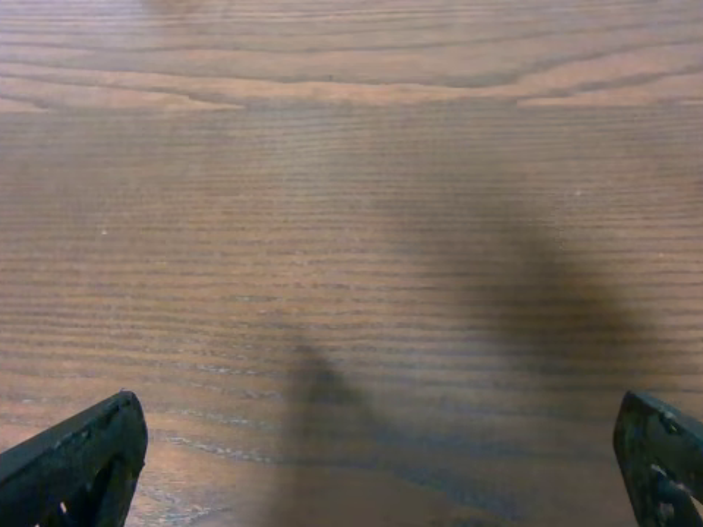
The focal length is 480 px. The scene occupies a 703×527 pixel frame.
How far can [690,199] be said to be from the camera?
19.2 centimetres

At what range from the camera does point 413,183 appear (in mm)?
209

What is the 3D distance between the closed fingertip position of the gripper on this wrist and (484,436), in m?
0.071

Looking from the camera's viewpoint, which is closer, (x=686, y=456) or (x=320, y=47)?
(x=686, y=456)

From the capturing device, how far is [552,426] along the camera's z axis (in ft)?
0.494

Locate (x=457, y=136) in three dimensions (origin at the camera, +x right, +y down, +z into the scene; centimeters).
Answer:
(5.0, -6.0, 22.2)

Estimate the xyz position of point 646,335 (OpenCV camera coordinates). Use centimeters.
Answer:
(10.5, 2.6, 16.3)

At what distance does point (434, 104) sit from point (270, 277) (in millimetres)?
121

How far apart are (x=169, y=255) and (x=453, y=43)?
7.43 inches

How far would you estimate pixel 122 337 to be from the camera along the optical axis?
0.182 m

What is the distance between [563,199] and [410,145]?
7.2 centimetres

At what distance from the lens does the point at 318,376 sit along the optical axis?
0.167 metres

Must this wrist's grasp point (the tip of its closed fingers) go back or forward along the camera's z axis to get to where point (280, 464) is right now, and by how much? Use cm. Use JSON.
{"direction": "forward", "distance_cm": 5.8}

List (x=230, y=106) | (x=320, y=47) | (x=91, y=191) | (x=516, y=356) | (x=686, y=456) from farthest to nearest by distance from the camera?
(x=320, y=47)
(x=230, y=106)
(x=91, y=191)
(x=516, y=356)
(x=686, y=456)

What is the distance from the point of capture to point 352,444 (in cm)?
15.4

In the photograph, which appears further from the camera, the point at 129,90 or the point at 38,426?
the point at 129,90

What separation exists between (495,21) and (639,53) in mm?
79

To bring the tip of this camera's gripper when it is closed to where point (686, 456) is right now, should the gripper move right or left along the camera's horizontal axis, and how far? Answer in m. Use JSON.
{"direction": "right", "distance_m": 0.049}

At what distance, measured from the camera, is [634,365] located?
0.158m

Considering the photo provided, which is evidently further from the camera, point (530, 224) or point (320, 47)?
point (320, 47)

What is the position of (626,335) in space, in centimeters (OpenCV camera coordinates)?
(9.8, 2.6, 16.4)

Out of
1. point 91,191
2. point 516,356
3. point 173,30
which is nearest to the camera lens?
point 516,356

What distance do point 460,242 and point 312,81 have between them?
0.412 ft

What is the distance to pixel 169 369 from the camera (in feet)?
0.567

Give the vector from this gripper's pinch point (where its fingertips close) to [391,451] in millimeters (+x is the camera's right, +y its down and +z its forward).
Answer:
(9, 26, 56)

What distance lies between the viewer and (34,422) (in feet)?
0.547

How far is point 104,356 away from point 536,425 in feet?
0.505
